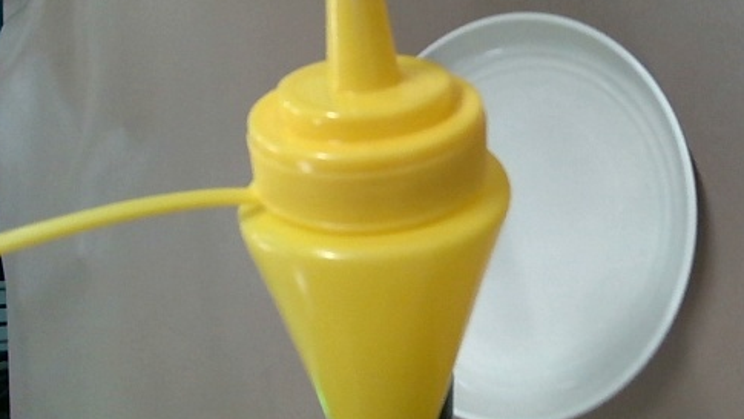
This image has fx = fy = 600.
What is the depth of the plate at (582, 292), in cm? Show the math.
Physical size ≈ 17.9 cm
Edges: (549, 16), (585, 412)
Apparent size = √((585 - 549)² + (412 - 16)²) = 398 px
Distance = focal length · physical size / apparent size = 600 · 17.9 / 398 = 27.0 cm
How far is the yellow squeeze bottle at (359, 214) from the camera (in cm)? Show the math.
Physical size ≈ 3.8 cm
Edges: (254, 185), (490, 250)
Apparent size = √((490 - 254)² + (250 - 185)²) = 245 px
Distance = focal length · physical size / apparent size = 600 · 3.8 / 245 = 9.3 cm
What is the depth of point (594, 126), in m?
0.28
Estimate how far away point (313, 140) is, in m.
0.09
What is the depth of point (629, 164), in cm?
26.9
